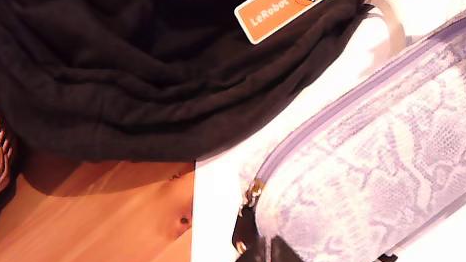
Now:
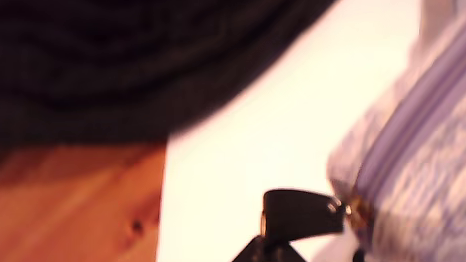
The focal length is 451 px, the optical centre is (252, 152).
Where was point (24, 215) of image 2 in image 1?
[89, 215]
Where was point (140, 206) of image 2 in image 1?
[186, 206]
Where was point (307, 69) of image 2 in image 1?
[310, 110]
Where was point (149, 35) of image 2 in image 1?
[193, 82]
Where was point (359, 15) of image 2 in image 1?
[346, 74]
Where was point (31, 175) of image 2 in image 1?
[93, 186]
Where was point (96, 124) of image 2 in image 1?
[155, 144]
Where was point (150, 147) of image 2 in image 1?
[191, 164]
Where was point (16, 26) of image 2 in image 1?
[104, 71]
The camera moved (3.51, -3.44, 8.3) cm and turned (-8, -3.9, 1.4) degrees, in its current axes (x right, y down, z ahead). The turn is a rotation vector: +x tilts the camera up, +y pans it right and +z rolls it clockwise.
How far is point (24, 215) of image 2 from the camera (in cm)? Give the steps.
Match in image 1: (89, 215)
Lens distortion: small
Without the rotation = (89, 215) rotated by (8, 3.9, -1.4) degrees = (125, 154)
Parallax in x = 125 - 24 = 101 px
Pixels from centre = 125 - 252 = -127 px
Depth = (focal length * move right - pixels from centre * move ahead) / parallax = (451 * 3.51 - (-127) * 8.3) / 101 = (1583.01 - (-1054.1)) / 101 = 2637.11 / 101 = 26.1 cm
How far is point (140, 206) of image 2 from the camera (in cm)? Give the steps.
Match in image 1: (186, 206)
Lens distortion: small
Without the rotation = (186, 206) rotated by (8, 3.9, -1.4) degrees = (218, 144)
Parallax in x = 218 - 140 = 78 px
Pixels from centre = 218 - 252 = -34 px
Depth = (focal length * move right - pixels from centre * move ahead) / parallax = (451 * 3.51 - (-34) * 8.3) / 78 = (1583.01 - (-282.2)) / 78 = 1865.21 / 78 = 23.9 cm
